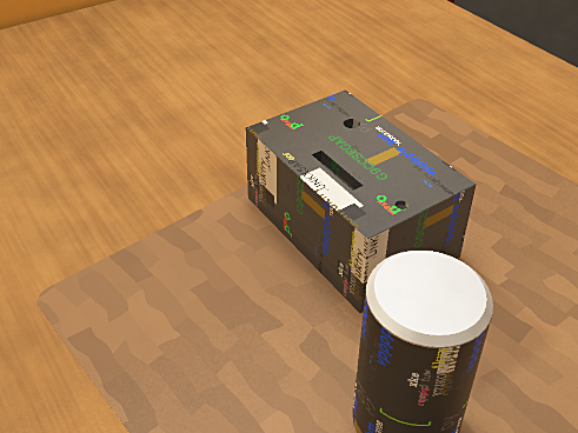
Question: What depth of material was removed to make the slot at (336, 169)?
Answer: ~11 mm

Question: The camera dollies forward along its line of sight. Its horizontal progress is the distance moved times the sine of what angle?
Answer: ~47°

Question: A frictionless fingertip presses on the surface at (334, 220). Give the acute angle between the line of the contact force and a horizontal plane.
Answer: ~0°

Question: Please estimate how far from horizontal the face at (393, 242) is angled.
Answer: ~90°

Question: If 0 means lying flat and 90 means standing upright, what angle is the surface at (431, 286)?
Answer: ~0°

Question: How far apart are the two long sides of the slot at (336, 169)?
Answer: ~10 mm

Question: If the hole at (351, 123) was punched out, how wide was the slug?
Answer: ~14 mm

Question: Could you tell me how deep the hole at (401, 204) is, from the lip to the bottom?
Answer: ~4 mm

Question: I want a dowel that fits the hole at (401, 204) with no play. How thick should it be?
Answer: ~9 mm

